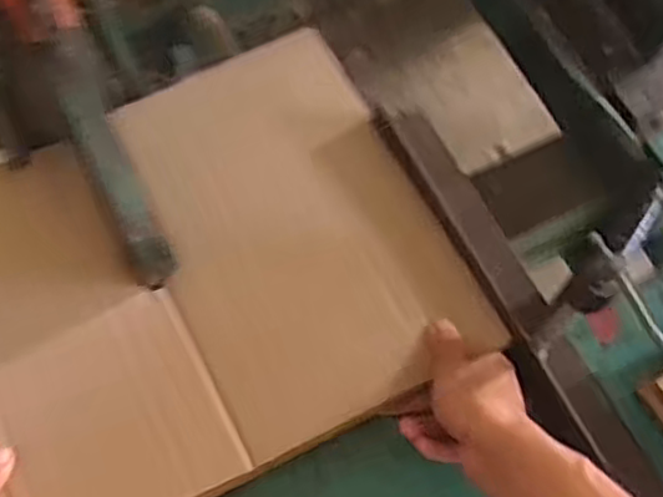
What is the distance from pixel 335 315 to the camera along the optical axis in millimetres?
597

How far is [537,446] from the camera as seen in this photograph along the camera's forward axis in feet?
1.509

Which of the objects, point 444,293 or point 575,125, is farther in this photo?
point 575,125

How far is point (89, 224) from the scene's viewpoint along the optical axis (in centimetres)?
61.8

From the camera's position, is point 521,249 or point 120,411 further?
point 521,249

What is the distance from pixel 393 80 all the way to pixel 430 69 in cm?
8.6

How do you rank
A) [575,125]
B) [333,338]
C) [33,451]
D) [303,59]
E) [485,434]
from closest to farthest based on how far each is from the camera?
[485,434] < [33,451] < [333,338] < [303,59] < [575,125]

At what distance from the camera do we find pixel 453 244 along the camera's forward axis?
0.604 meters

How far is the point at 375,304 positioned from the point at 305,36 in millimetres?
250

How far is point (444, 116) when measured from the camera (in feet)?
5.521

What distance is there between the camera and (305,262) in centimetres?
61.5

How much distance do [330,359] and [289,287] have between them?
2.59 inches

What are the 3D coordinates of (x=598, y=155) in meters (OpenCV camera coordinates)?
(0.237, -0.080, 0.746)

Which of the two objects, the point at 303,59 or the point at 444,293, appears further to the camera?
the point at 303,59

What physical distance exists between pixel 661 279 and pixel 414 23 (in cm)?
109.3

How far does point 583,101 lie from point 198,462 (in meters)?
0.463

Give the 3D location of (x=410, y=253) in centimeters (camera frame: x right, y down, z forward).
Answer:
(5.9, 0.5, 60.7)

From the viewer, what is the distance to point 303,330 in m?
0.594

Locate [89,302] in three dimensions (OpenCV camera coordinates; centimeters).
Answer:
(-18.6, 4.1, 59.3)

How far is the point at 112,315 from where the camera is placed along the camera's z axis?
1.934 feet

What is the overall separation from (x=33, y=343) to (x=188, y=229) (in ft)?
0.493

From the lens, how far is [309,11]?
173.3 centimetres

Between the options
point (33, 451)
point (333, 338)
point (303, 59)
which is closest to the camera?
point (33, 451)
